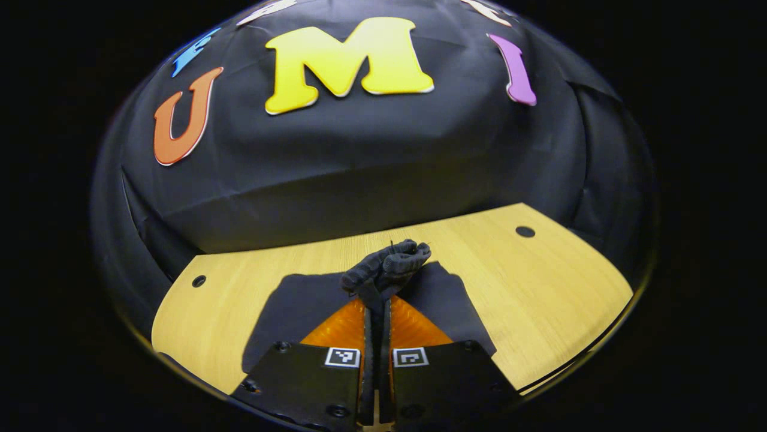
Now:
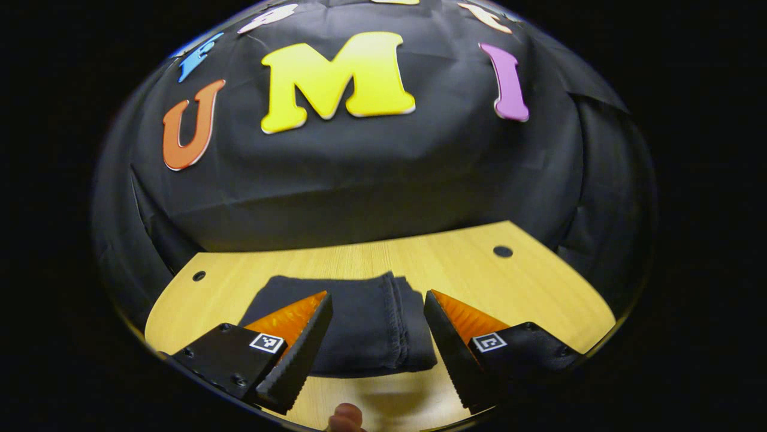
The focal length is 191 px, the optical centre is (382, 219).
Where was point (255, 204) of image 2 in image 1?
[259, 195]
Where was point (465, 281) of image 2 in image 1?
[498, 262]
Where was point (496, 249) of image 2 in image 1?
[518, 230]
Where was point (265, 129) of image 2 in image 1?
[269, 111]
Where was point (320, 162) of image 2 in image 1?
[334, 143]
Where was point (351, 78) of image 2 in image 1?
[366, 57]
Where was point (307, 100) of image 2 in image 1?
[318, 79]
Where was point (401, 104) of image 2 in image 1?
[419, 83]
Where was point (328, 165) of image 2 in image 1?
[344, 146]
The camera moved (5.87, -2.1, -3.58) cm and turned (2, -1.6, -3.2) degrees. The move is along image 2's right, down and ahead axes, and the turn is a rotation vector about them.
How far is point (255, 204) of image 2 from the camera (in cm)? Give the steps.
Match in image 1: (259, 195)
Lens distortion: too large to triangulate
Estimated depth ≈ 39.9 cm
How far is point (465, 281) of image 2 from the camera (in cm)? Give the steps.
Match in image 1: (498, 262)
Lens distortion: too large to triangulate
Estimated depth ≈ 33.2 cm
